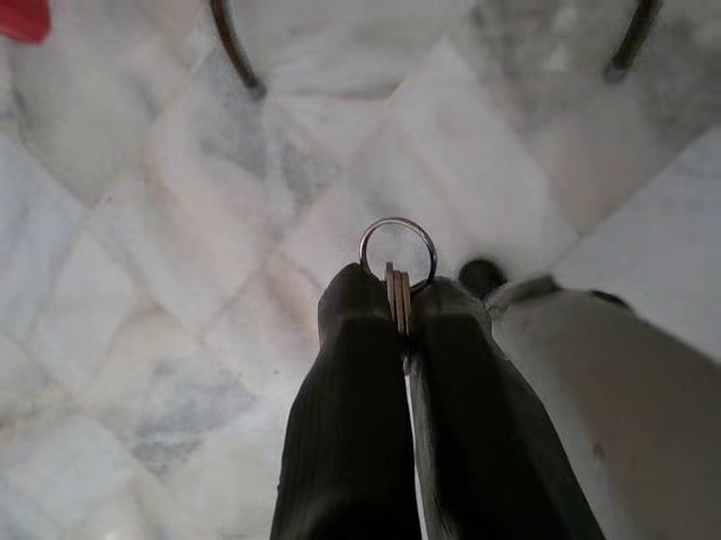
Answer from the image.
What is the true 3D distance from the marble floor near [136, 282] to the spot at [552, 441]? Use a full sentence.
The actual distance between the marble floor near [136, 282] and the spot at [552, 441] is close to 31.0 inches.
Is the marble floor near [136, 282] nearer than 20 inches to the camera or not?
no
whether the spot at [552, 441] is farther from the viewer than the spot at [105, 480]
no
